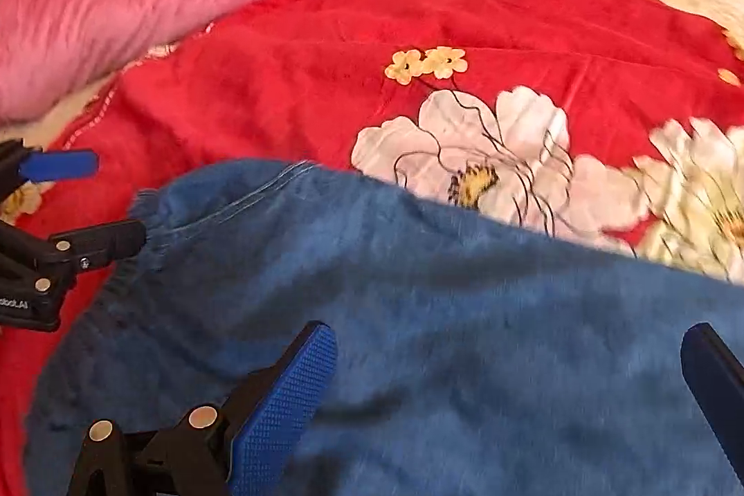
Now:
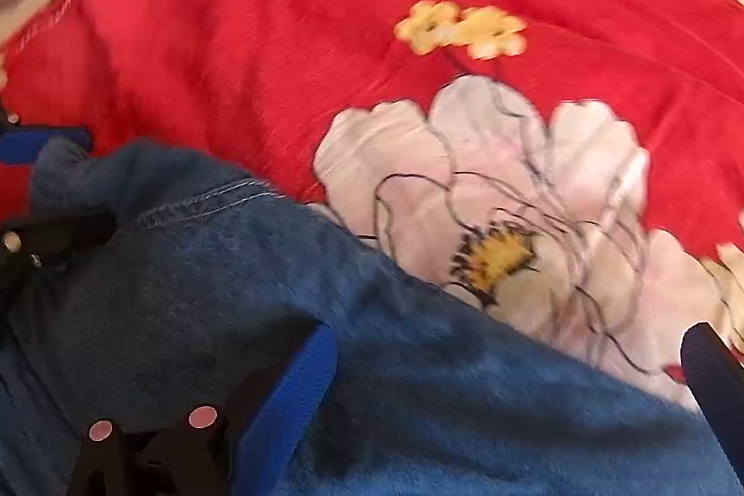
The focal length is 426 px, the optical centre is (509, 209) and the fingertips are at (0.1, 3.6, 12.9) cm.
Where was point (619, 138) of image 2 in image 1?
[543, 105]
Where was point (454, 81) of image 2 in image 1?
[429, 96]
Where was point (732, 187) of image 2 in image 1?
[635, 118]
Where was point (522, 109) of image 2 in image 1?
[475, 103]
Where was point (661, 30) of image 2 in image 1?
[573, 30]
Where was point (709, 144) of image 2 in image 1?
[609, 94]
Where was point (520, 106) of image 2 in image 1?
[474, 102]
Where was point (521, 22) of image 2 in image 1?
[463, 50]
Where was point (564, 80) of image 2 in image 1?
[498, 79]
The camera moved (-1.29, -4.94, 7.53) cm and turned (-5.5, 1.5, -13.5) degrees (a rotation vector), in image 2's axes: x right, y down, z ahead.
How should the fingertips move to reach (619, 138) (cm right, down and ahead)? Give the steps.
Match in image 1: (543, 105)
Lens distortion: small
With the camera's turn undone = (543, 105) rotated by (5.5, -1.5, 13.5) degrees = (561, 71)
Parallax in y = 71 − 138 = -67 px
Pixels from centre = 71 − 209 = -138 px
Depth = (focal length × move down − pixels from centre × move ahead) ÷ parallax = (426 × (-4.94) − (-138) × 7.53) ÷ (-67) = (-2104.44 − (-1039.14)) ÷ (-67) = -1065.3 ÷ (-67) = 15.9 cm
Right of the camera = (x − centre x) × depth ÷ focal length = (619 − 509) × 15.9 ÷ 426 = 4.1 cm
Down from the camera = (y − centre y) × depth ÷ focal length = (138 − 209) × 15.9 ÷ 426 = -2.7 cm
Offset = (right, down, depth) − fingertips = (4.1, -2.7, 15.9) − (0.1, 3.6, 12.9) = (4.0, -6.3, 3.0) cm
Between the fingers? no
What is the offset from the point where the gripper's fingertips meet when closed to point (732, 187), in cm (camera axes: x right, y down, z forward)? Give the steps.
Match in image 1: (635, 118)
Lens distortion: too large to triangulate
Depth by eye ≈ 16.3 cm
Right of the camera ≈ 9.5 cm
Down from the camera ≈ -0.9 cm
Offset = (right, down, depth) − fingertips = (9.5, -0.9, 16.3) − (0.1, 3.6, 12.9) = (9.4, -4.5, 3.4) cm
Between the fingers? no
